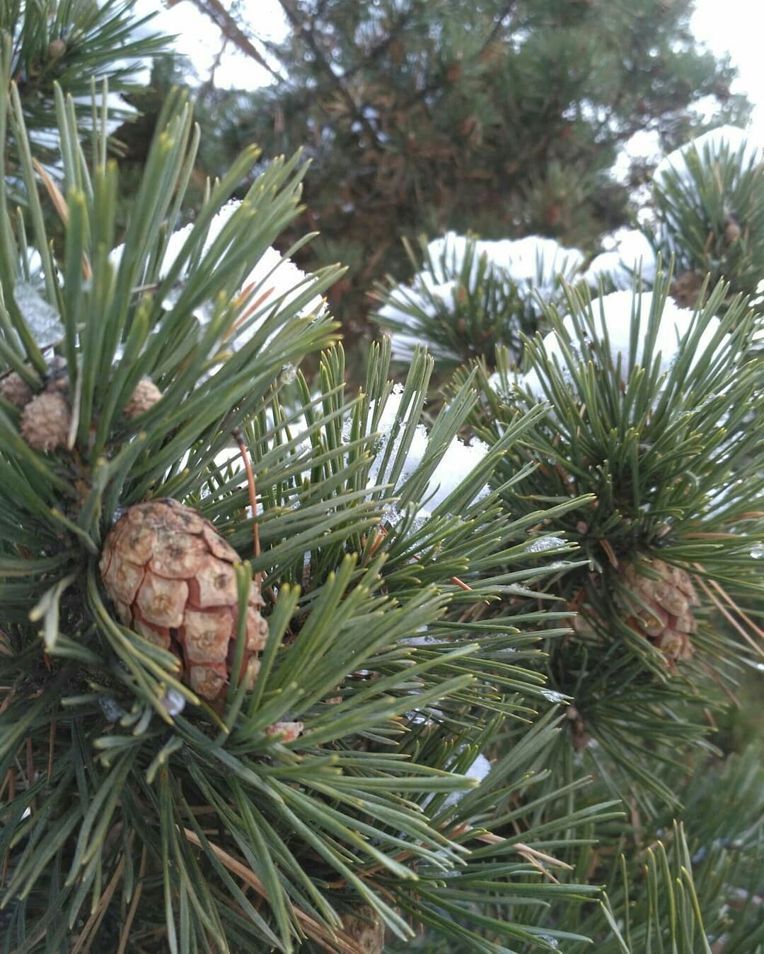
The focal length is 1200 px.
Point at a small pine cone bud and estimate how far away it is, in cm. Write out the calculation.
Location: (46, 422)
Endpoints: (38, 449), (54, 394)
Span in pixels = √((54 − 38)² + (449 − 394)²) = 57 px
Actual span ≈ 1.3 cm
Depth = focal length × actual span ÷ span in pixels = 1200 × 1.3 ÷ 57 = 27.4 cm
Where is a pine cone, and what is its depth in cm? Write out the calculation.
Location: (180, 591)
Endpoints: (129, 509), (240, 676)
Span in pixels = √((240 − 129)² + (676 − 509)²) = 201 px
Actual span ≈ 4.9 cm
Depth = focal length × actual span ÷ span in pixels = 1200 × 4.9 ÷ 201 = 29.3 cm
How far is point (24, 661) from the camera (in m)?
0.321
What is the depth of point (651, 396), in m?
0.420
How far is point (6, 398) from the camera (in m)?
0.288
